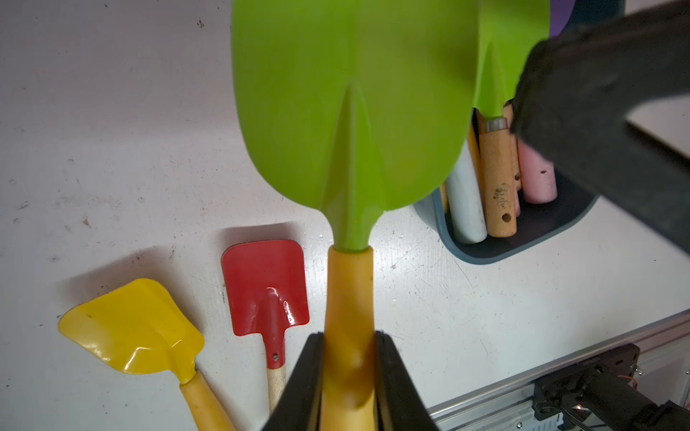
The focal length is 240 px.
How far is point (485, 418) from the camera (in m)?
0.35
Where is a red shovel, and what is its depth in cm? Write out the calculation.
Location: (262, 265)
Endpoints: (233, 332), (309, 318)
Apparent span = sqrt((309 - 233)^2 + (332 - 318)^2) = 77 px
True span ≈ 6.8 cm
Depth = focal length * true span / apparent span = 240 * 6.8 / 77 = 21.2 cm
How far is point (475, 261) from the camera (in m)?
0.19
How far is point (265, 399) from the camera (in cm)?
25.1
